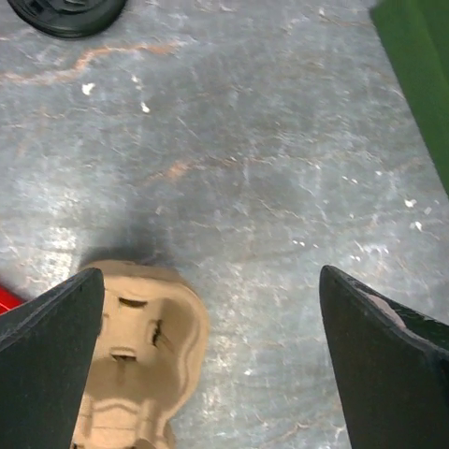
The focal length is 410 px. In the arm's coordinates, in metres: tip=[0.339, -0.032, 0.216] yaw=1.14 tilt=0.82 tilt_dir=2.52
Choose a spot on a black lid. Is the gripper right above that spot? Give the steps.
Black lid: at (69, 19)
Where the gripper would land: (164, 229)
Gap right in the image: about -0.069 m
Gap up in the image: about 0.160 m
Image right, in the arm's axes = (cos(yaw), sin(yaw)) = (cos(1.14), sin(1.14)) = (0.418, 0.909)
Image up, in the arm's axes = (-sin(yaw), cos(yaw)) = (-0.909, 0.418)
Move = gap right * image right + gap up * image up = -0.069 * (0.418, 0.909) + 0.160 * (-0.909, 0.418) = (-0.174, 0.004) m
New position = tip + move = (0.339, -0.032) + (-0.174, 0.004) = (0.165, -0.028) m
Distance to move = sqrt((-0.174)^2 + 0.004^2) = 0.174 m
Lined up (within 0.02 m)? 0.174 >= 0.02, so no
